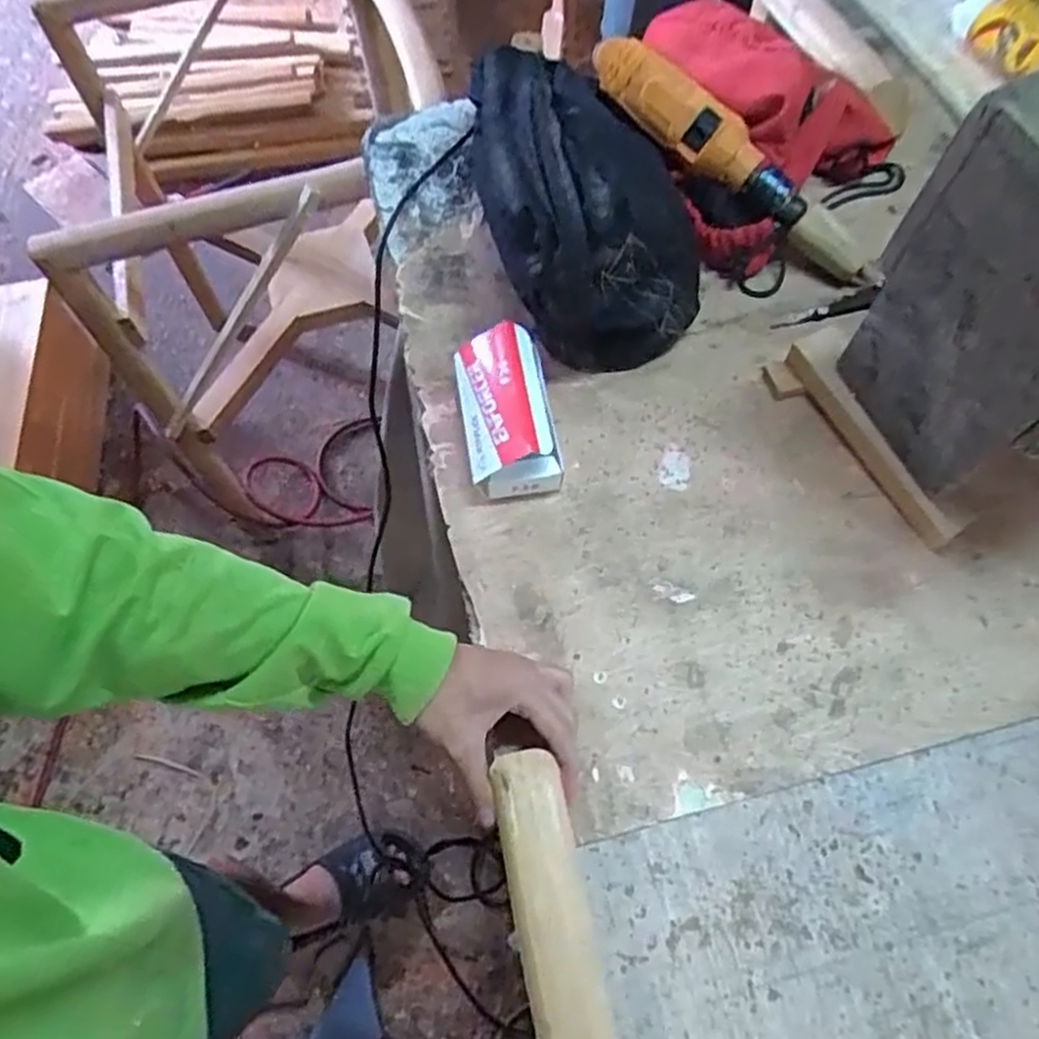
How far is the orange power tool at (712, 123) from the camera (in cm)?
71.3
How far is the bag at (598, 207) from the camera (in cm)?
70.3
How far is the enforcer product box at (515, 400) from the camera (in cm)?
63.3
